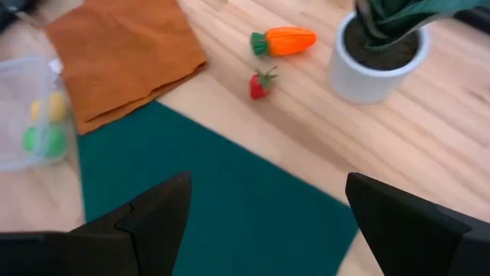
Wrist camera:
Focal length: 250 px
If you rotated this photo by 180 degrees, would the orange carrot be the higher of the two, compared with the small red strawberry at <260, 84>?
[A] yes [B] no
Answer:
B
Viewed upside down, would the small red strawberry at <260, 84> look lower in the photo than the orange carrot?
[A] no [B] yes
Answer:
A
